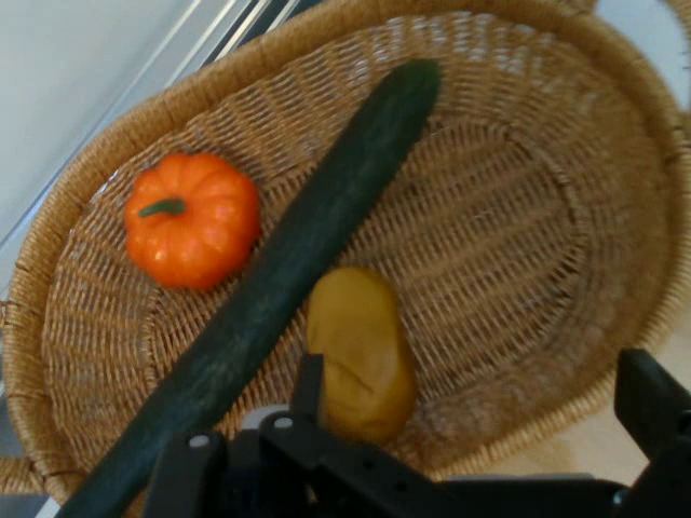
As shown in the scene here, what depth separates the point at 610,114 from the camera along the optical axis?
13.69 inches

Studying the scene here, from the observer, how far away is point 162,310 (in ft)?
1.351

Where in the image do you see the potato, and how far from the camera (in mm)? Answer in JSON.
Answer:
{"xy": [362, 351], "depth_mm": 314}

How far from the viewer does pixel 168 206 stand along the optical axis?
36.7 cm

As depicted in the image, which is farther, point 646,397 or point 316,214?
point 316,214

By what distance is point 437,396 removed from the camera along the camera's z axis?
34.6 centimetres

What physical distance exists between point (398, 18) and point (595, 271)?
0.621 ft

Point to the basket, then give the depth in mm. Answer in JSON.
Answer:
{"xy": [518, 217], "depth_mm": 376}

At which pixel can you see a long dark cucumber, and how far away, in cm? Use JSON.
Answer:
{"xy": [290, 259], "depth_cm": 34.8}

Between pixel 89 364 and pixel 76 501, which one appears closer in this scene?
pixel 76 501

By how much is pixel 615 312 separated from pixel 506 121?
14.1cm

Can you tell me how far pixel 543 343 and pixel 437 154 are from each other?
0.134 m

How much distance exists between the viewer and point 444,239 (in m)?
0.382

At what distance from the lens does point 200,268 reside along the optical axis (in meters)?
0.370

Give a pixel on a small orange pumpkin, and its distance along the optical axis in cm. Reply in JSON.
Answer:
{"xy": [190, 218], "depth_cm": 37.2}

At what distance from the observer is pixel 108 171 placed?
1.322 ft

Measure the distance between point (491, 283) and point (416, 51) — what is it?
0.152m

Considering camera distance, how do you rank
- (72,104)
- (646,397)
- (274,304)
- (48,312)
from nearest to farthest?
(646,397), (274,304), (48,312), (72,104)

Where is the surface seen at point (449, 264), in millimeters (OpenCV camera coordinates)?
(59, 4, 375)

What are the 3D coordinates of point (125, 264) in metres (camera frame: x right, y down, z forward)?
(-0.141, 0.004, 0.419)

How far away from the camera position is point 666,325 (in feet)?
0.885
